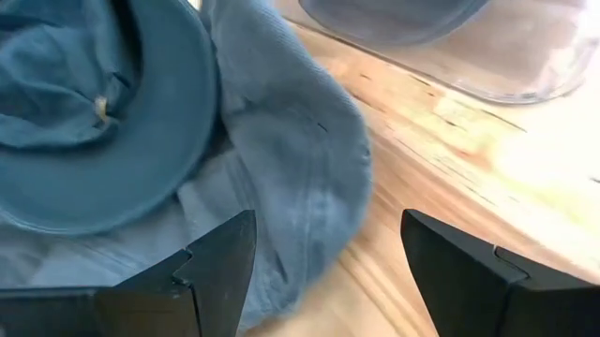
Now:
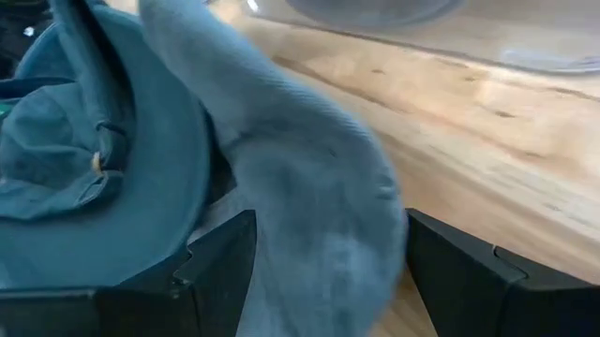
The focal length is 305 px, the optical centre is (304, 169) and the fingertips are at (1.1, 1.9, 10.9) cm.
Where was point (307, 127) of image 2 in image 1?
[308, 107]
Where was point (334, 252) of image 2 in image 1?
[315, 202]
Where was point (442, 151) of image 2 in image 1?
[403, 142]
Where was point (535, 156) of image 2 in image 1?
[465, 154]
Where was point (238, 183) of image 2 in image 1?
[234, 146]
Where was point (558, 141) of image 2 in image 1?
[481, 146]
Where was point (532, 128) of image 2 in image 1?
[467, 135]
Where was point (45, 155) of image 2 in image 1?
[37, 92]
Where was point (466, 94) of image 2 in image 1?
[427, 104]
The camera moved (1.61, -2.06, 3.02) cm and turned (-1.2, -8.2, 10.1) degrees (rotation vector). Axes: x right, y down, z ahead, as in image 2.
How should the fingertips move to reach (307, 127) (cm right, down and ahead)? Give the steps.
Match in image 1: (308, 107)
Lens distortion: small
With the camera's turn undone = (308, 107) rotated by (1.2, 8.2, -10.1) degrees = (340, 96)
Disparity in x = 340 - 307 = 33 px
Pixels from centre = 340 - 304 = 36 px
Depth = (focal length × move right - pixels from centre × move ahead) / disparity = (305 × 1.61 - 36 × 3.02) / 33 = (491.05 - 108.72) / 33 = 382.33 / 33 = 11.6 cm
Right of the camera = (x - centre x) × depth / focal length = (307 - 304) × 11.6 / 305 = 0.1 cm
Down from the camera = (y - centre y) × depth / focal length = (127 - 169) × 11.6 / 305 = -1.6 cm
From the fingertips = (right, down, depth) - fingertips = (0.1, -1.6, 11.6) - (1.1, 1.9, 10.9) = (-1.0, -3.5, 0.7) cm
Between the fingers? no
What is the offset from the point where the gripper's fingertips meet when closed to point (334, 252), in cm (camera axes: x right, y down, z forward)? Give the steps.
Match in image 1: (315, 202)
Lens distortion: small
With the camera's turn undone = (315, 202) rotated by (1.2, 8.2, -10.1) degrees = (364, 190)
Disparity in y = 190 - 252 = -62 px
Pixels from centre = 190 - 169 = 21 px
Depth = (focal length × move down - pixels from centre × move ahead) / disparity = (305 × (-2.06) - 21 × 3.02) / (-62) = (-628.3 - 63.42) / (-62) = -691.72 / (-62) = 11.2 cm
Right of the camera = (x - centre x) × depth / focal length = (334 - 304) × 11.2 / 305 = 1.1 cm
Down from the camera = (y - centre y) × depth / focal length = (252 - 169) × 11.2 / 305 = 3.0 cm
From the fingertips = (right, down, depth) - fingertips = (1.1, 3.0, 11.2) - (1.1, 1.9, 10.9) = (0.0, 1.1, 0.3) cm
Between the fingers? maybe
